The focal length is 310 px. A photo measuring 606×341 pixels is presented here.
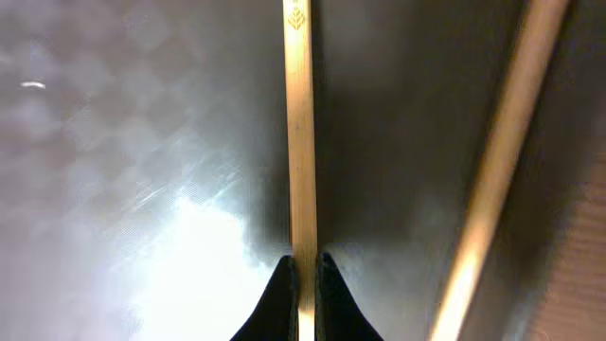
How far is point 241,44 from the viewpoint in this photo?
0.10m

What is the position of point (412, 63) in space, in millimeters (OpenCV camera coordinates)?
(35, -33, 95)

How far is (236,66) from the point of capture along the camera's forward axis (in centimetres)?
9.7

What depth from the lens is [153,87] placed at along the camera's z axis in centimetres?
10.0

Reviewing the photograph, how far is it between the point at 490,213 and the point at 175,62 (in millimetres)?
113

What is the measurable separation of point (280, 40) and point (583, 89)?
96mm

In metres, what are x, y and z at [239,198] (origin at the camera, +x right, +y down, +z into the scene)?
(-0.021, 0.010, 0.105)

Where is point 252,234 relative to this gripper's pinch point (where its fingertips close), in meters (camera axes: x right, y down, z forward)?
(-0.016, -0.012, 0.012)

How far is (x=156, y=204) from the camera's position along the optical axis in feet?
0.35

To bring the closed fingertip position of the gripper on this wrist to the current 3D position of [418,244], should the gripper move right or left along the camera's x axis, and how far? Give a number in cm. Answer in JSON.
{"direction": "right", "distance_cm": 4.1}

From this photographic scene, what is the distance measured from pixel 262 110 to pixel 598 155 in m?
0.11

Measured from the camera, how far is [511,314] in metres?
0.11

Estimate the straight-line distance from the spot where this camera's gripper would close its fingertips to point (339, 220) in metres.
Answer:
0.02

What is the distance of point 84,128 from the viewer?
10.3 cm

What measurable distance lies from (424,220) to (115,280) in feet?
0.37

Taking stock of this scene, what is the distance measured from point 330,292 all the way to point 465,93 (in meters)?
0.07

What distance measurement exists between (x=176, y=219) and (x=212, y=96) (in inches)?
1.75

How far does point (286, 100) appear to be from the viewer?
99mm

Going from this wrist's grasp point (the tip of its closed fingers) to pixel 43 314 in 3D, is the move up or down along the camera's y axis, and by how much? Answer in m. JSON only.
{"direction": "down", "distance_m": 0.020}

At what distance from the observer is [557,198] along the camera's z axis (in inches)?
4.01

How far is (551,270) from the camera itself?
0.353 feet

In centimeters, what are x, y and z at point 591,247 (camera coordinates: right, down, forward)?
(10.1, 2.7, 10.6)
